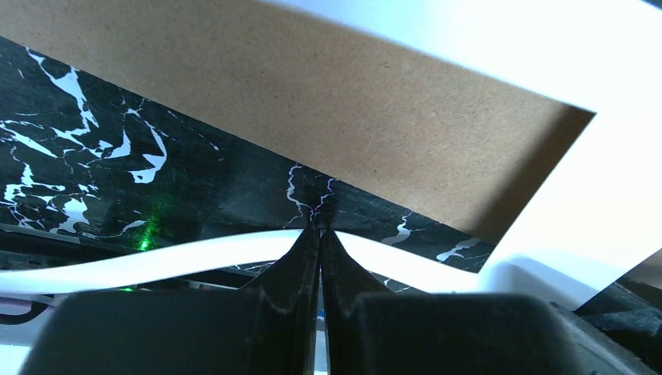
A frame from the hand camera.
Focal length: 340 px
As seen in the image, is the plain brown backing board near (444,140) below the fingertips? no
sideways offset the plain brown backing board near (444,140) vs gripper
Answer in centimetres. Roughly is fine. 4 cm right
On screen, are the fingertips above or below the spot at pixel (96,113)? below
